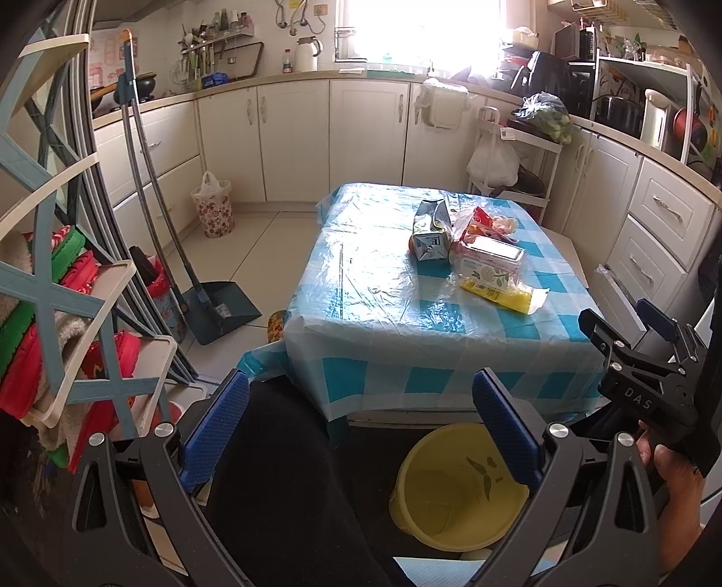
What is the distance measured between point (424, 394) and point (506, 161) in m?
1.049

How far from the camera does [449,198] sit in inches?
25.47

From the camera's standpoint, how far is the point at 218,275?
1095 mm

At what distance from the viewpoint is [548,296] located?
14.85 inches

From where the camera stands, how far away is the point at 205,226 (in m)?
1.280

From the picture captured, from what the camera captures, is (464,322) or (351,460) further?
(351,460)

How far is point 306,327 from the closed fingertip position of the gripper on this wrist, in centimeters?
19.6

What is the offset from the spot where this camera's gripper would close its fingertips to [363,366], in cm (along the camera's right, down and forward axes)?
(0.7, 5.6, 20.7)

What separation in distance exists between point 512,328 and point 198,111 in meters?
1.679

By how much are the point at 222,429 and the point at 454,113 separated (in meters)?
1.305

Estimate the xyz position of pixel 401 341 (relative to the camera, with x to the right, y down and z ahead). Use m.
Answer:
(0.049, 0.055, 0.314)

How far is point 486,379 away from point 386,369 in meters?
0.250

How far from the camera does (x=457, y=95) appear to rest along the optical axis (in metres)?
0.893

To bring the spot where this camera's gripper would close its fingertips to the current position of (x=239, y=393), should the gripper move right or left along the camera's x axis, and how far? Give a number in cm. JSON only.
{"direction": "left", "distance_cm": 4.8}

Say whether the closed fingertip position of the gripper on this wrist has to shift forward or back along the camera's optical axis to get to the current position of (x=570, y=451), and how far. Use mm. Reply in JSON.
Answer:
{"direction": "back", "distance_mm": 80}

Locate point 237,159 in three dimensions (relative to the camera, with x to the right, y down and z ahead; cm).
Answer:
(-66.7, -73.7, 129.2)

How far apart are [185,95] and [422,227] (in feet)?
4.783

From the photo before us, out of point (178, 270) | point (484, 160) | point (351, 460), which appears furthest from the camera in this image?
point (178, 270)

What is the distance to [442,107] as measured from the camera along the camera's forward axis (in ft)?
3.124

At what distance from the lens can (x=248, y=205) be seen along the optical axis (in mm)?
1484

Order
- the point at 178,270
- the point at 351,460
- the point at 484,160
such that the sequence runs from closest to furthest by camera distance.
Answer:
1. the point at 351,460
2. the point at 484,160
3. the point at 178,270

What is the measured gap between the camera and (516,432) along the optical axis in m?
0.069

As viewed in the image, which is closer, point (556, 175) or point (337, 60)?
point (556, 175)

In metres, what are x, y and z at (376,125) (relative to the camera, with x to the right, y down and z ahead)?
(0.084, -0.803, 1.152)

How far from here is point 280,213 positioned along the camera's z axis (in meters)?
1.521

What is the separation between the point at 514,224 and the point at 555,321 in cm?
23.6

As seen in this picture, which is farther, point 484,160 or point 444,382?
point 484,160
